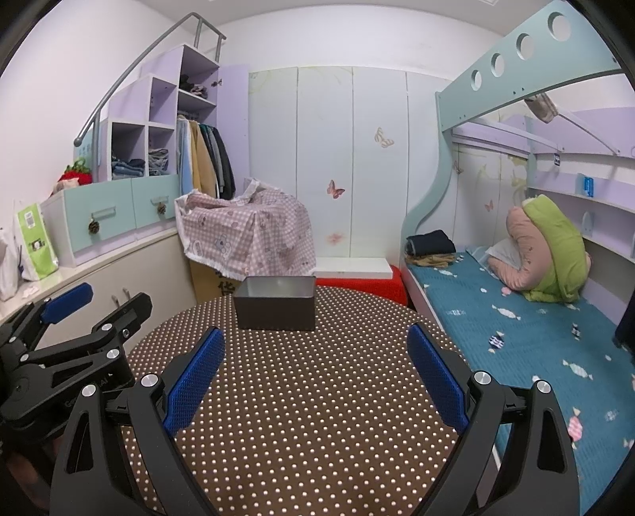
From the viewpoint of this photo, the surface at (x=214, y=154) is 56.1 in away.
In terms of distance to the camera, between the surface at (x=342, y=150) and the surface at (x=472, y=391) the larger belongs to the surface at (x=342, y=150).
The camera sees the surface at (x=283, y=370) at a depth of 13.0 in.
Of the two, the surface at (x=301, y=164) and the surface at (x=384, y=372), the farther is the surface at (x=301, y=164).
